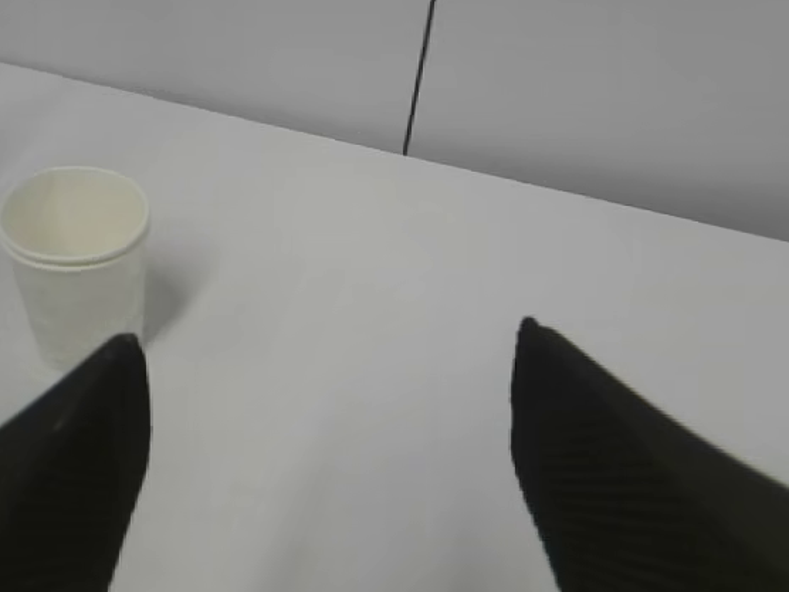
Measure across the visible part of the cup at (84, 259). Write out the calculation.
True size ≈ 6.0 cm
Endpoints: (17, 284), (145, 238)
Size in the image = √((145 − 17)² + (284 − 238)²) = 136 px
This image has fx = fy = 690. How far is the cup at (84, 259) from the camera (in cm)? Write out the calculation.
Distance = focal length × true size ÷ size in the image = 690 × 6.0 ÷ 136 = 30.4 cm
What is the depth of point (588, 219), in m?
0.531
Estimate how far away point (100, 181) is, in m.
0.351
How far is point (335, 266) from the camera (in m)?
0.450
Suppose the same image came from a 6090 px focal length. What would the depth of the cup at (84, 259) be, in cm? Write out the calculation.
Distance = focal length × true size ÷ size in the image = 6090 × 6.0 ÷ 136 = 268.7 cm
